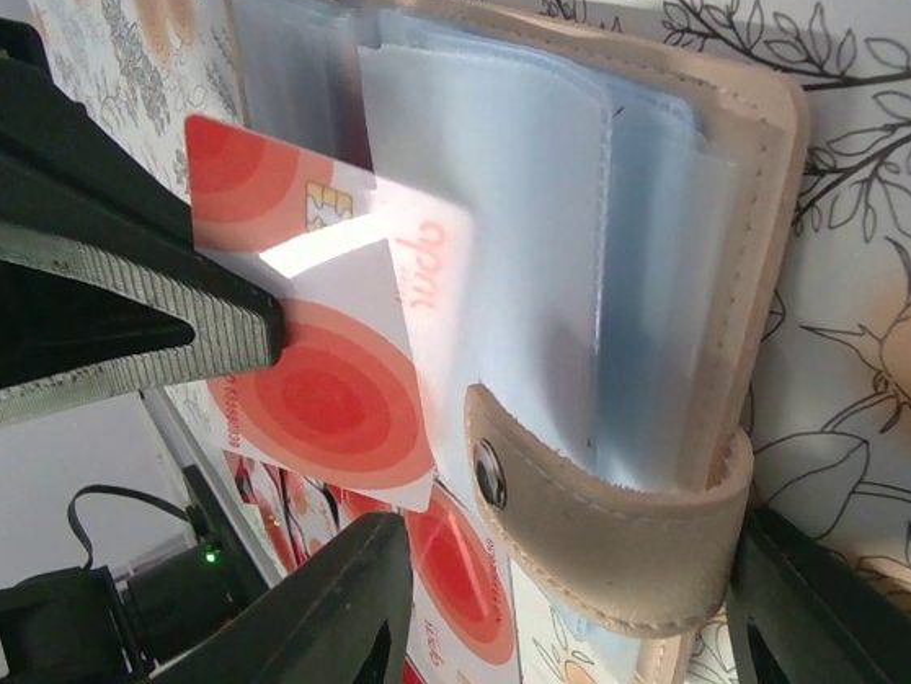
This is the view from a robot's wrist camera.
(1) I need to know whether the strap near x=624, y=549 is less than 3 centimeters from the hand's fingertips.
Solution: Yes
